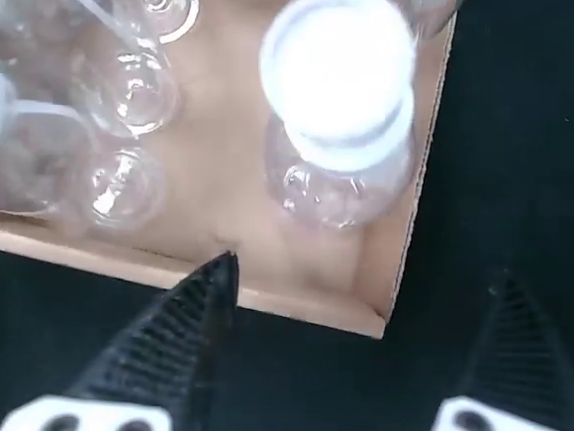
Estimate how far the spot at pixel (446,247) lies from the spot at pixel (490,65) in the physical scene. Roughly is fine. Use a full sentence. From the spot at pixel (490,65) to the spot at pixel (446,247) it is 0.09 meters.
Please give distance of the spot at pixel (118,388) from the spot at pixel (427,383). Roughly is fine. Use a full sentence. In the real scene, the spot at pixel (118,388) and the spot at pixel (427,383) are separated by 0.15 meters, point to point.
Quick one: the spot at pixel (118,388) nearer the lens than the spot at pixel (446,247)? Yes.
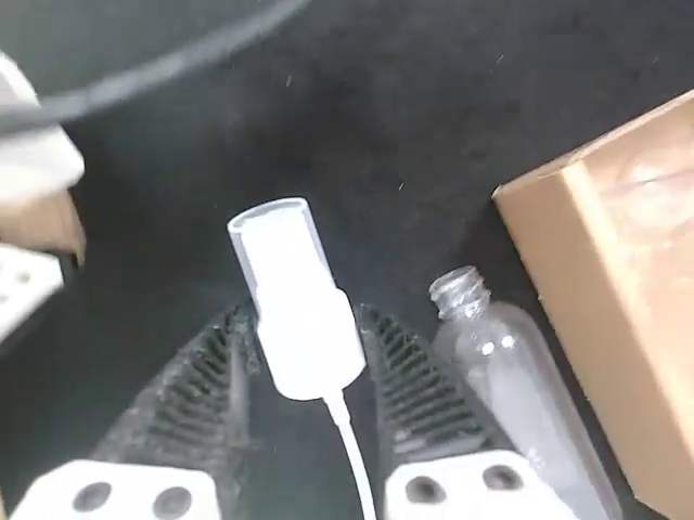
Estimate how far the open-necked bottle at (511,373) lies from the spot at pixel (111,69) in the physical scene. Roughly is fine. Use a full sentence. From the spot at pixel (111,69) to the open-necked bottle at (511,373) it is 0.19 meters.
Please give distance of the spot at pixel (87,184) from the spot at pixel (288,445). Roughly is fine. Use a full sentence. In the real scene, the spot at pixel (87,184) and the spot at pixel (288,445) are separated by 0.13 meters, point to point.
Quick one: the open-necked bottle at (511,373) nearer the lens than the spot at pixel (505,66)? Yes.
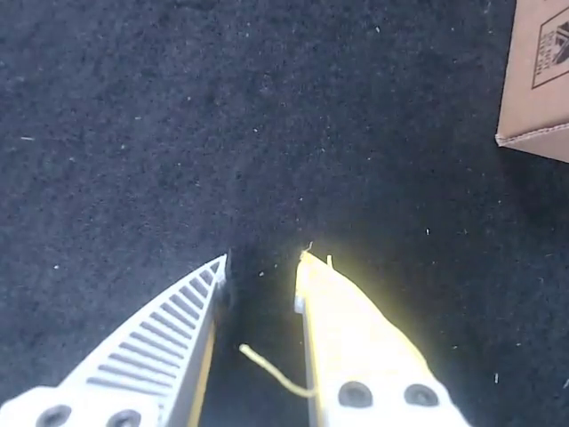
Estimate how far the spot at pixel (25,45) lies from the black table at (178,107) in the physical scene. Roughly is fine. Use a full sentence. From the black table at (178,107) to the spot at pixel (25,45) it is 0.05 meters.
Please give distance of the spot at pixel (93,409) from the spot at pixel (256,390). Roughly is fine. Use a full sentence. In the real scene, the spot at pixel (93,409) and the spot at pixel (256,390) are separated by 0.08 meters, point to point.
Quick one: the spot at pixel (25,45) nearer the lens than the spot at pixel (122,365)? No.
